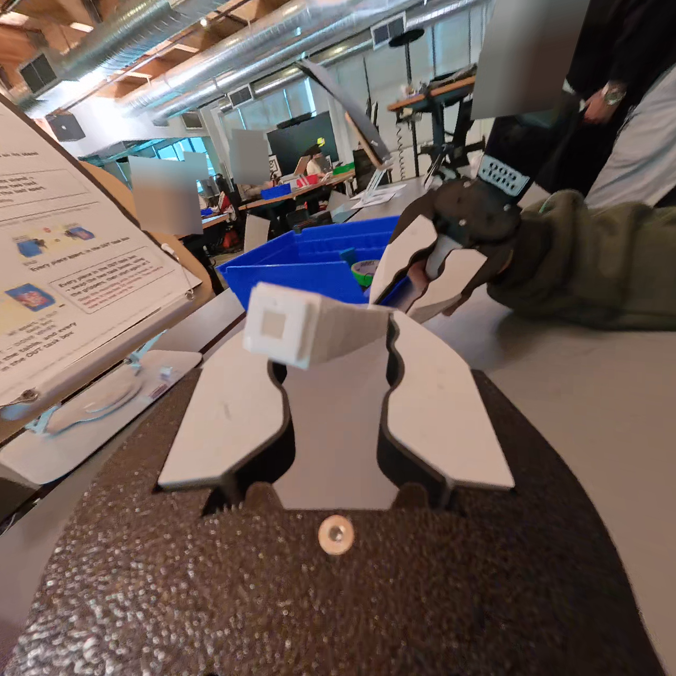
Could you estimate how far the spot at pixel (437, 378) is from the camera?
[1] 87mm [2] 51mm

[1]

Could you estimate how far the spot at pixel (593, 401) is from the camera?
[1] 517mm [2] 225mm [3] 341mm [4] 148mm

[2]

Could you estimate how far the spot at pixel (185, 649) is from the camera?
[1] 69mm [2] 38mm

[2]

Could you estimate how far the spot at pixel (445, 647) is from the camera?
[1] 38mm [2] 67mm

[1]

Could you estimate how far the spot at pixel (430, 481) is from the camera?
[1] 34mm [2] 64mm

[2]

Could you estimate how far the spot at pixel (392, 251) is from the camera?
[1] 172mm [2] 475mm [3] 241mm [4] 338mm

[3]

